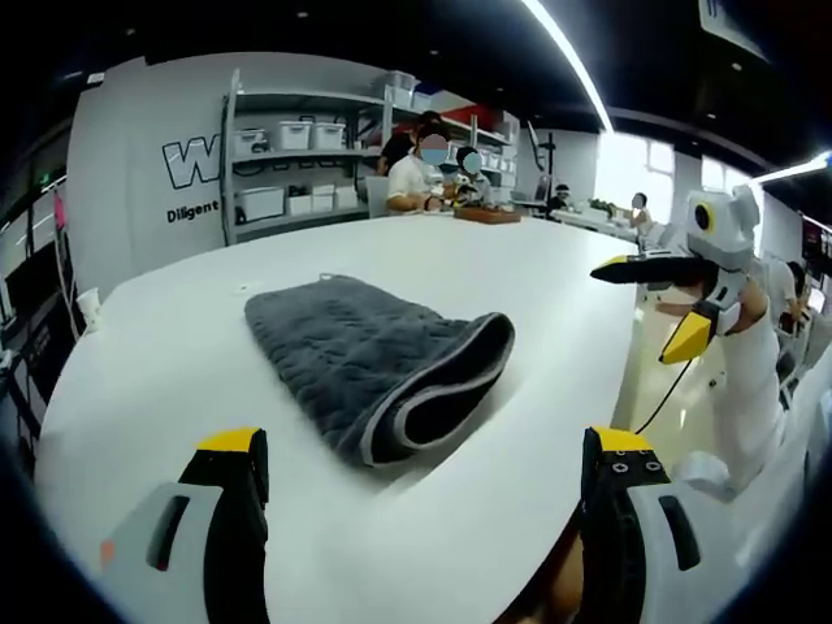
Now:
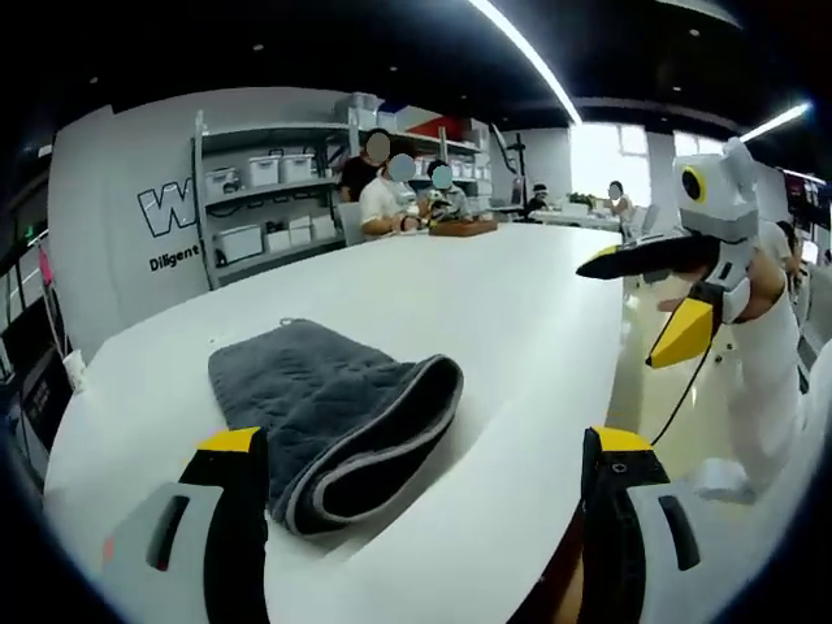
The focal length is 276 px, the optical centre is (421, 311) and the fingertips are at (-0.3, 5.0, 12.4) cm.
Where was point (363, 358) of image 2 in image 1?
[415, 312]
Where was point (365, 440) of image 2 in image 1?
[437, 375]
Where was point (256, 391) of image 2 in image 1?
[307, 333]
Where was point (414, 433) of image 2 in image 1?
[474, 375]
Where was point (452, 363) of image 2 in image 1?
[507, 320]
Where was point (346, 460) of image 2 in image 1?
[422, 390]
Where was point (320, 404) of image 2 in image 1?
[382, 346]
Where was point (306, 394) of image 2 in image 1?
[363, 338]
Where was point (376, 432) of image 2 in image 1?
[445, 369]
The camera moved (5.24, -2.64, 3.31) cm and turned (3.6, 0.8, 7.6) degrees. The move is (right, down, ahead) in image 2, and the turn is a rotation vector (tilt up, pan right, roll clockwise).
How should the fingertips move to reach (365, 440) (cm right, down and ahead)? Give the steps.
Match in image 1: (437, 375)
Lens distortion: too large to triangulate
Estimated depth ≈ 16.4 cm
Right of the camera ≈ -3.6 cm
Down from the camera ≈ 8.4 cm
From the fingertips = (right, down, depth) - fingertips = (-3.6, 8.4, 16.4) - (-0.3, 5.0, 12.4) = (-3.3, 3.4, 4.0) cm
Between the fingers? no
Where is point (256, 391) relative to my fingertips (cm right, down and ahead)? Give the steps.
Match in image 1: (307, 333)
Lens distortion: too large to triangulate
Estimated depth ≈ 24.6 cm
Right of the camera ≈ -17.4 cm
Down from the camera ≈ 8.5 cm
From the fingertips = (right, down, depth) - fingertips = (-17.4, 8.5, 24.6) - (-0.3, 5.0, 12.4) = (-17.1, 3.5, 12.2) cm
Between the fingers? no
